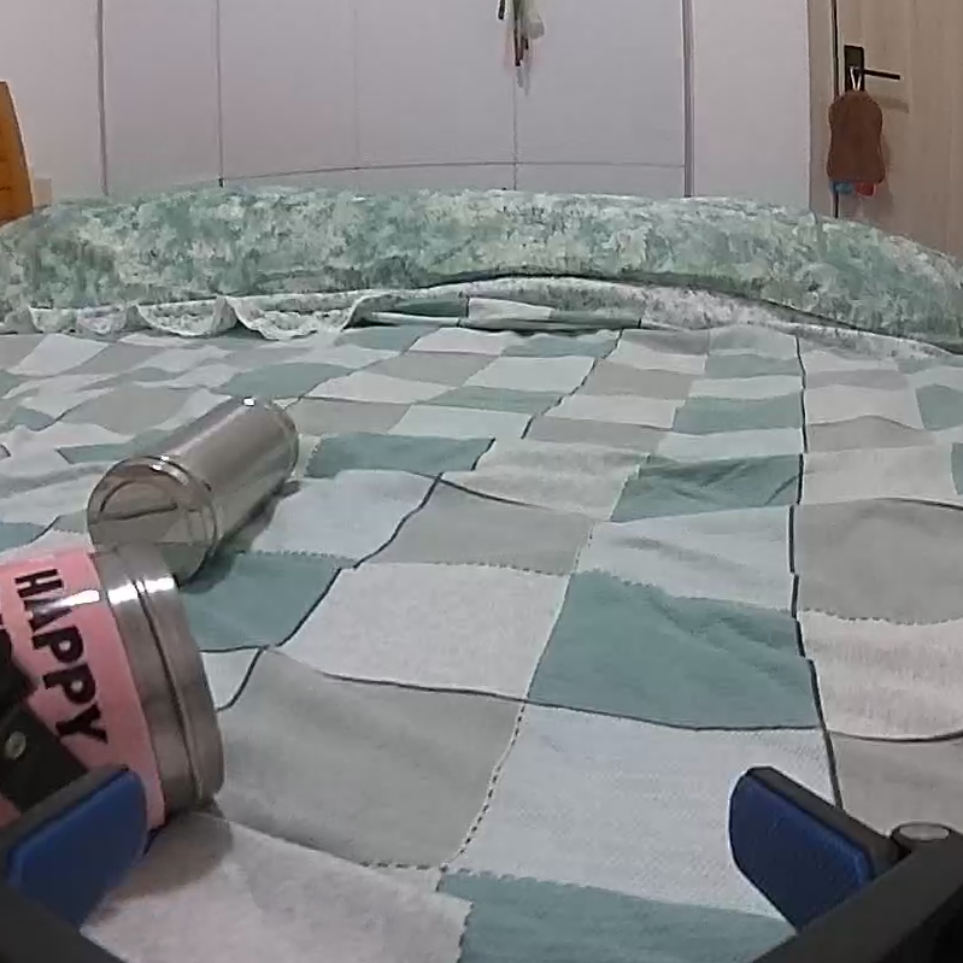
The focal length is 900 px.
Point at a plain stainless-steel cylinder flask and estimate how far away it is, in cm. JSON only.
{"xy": [195, 492], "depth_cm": 39.2}
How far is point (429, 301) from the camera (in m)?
1.03
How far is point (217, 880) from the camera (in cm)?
20.3
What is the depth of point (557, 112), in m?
2.06
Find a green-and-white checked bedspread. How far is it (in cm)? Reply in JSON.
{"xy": [681, 633], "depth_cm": 34.0}
